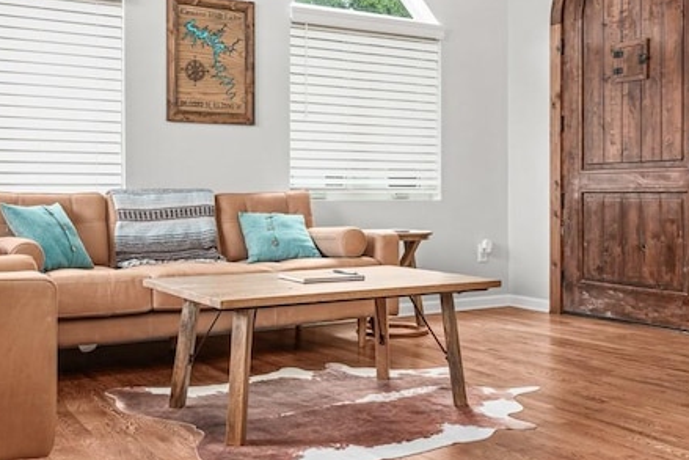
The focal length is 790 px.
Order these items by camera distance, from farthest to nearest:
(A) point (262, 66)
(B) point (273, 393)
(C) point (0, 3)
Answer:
(A) point (262, 66)
(C) point (0, 3)
(B) point (273, 393)

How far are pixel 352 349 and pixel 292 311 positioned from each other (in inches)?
16.7

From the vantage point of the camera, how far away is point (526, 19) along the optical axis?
18.1ft

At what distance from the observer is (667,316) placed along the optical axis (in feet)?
15.4

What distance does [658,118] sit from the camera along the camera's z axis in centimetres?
468

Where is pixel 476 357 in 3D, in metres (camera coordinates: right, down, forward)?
(0.62, 0.60, 3.84)

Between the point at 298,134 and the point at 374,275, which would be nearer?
the point at 374,275

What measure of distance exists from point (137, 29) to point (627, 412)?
3.04 meters

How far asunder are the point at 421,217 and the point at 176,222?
191cm

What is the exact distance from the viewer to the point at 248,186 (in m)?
4.63

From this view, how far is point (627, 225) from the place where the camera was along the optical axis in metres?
4.91

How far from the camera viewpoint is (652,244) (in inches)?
188

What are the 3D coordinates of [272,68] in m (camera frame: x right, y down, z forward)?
(-0.43, -0.97, 4.68)

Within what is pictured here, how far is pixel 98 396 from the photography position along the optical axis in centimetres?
302

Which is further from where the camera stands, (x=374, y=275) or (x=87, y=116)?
(x=87, y=116)

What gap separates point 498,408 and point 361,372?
724 millimetres

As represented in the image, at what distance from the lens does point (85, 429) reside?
8.49 ft

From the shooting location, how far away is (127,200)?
394cm

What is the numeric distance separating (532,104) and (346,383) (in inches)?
117

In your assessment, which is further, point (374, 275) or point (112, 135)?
point (112, 135)

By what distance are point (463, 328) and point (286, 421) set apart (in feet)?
7.03

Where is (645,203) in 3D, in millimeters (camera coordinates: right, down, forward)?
(1775, -161, 4798)

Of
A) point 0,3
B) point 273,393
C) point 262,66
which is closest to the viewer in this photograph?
point 273,393
